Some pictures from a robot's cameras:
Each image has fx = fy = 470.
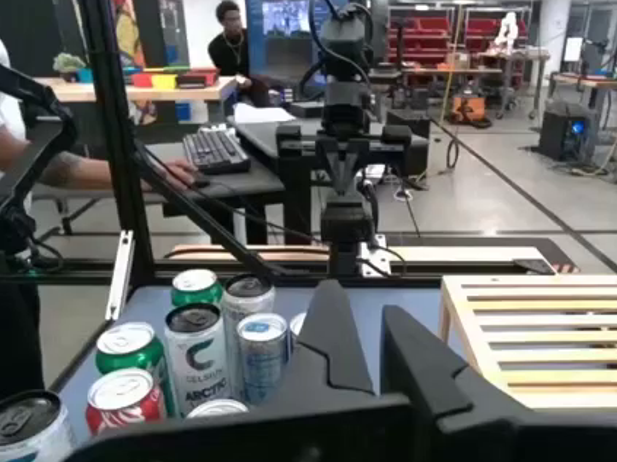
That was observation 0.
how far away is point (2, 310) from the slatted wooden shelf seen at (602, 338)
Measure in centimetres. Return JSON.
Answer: {"value_cm": 115}
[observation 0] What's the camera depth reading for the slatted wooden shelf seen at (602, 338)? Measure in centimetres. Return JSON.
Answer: {"value_cm": 40}
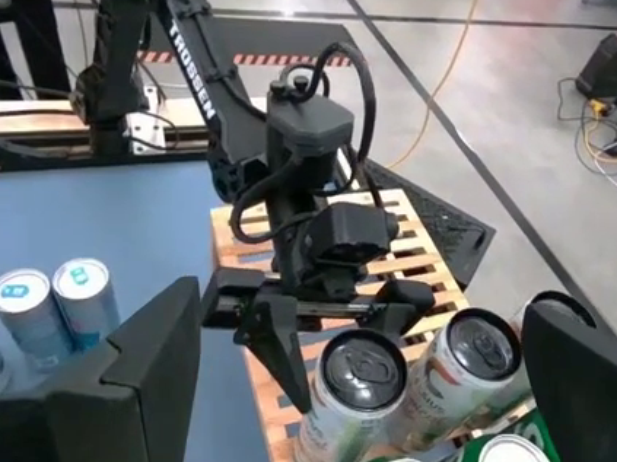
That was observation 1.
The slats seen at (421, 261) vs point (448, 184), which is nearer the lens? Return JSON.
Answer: {"value": "slats seen at (421, 261)"}
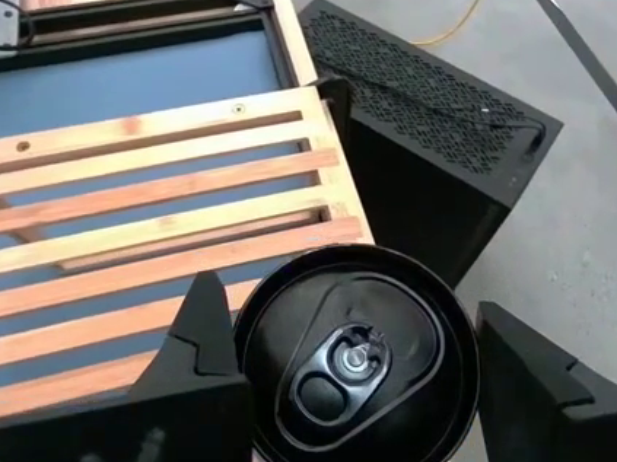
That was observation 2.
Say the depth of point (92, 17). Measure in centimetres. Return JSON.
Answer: {"value_cm": 60}
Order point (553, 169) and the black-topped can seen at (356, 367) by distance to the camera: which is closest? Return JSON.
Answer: {"value": "black-topped can seen at (356, 367)"}
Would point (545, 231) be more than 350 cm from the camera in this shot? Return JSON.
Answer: {"value": false}
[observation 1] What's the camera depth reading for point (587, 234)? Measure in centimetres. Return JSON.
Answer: {"value_cm": 217}
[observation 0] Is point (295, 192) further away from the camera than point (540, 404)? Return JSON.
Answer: {"value": true}
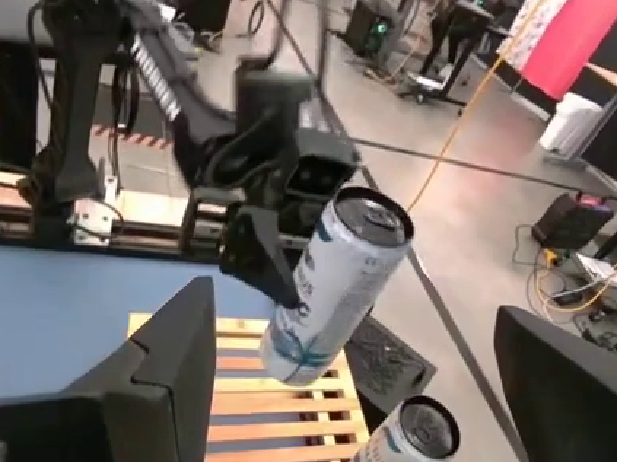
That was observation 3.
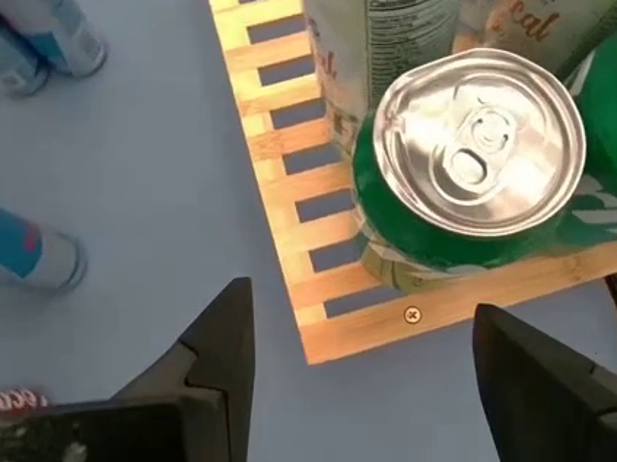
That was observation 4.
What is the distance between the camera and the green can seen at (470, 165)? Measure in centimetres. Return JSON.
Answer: {"value_cm": 12}
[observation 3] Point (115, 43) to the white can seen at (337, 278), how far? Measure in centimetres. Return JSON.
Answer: {"value_cm": 47}
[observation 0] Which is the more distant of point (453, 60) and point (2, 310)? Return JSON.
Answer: {"value": "point (453, 60)"}
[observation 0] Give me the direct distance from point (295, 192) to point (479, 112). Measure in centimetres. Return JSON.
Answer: {"value_cm": 518}
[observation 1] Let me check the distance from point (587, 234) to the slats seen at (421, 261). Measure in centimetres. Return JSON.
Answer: {"value_cm": 202}
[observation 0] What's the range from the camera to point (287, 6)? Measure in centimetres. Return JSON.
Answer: {"value_cm": 134}
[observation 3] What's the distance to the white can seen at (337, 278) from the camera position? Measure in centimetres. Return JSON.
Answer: {"value_cm": 29}
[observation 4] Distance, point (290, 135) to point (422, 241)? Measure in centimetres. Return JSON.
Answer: {"value_cm": 15}
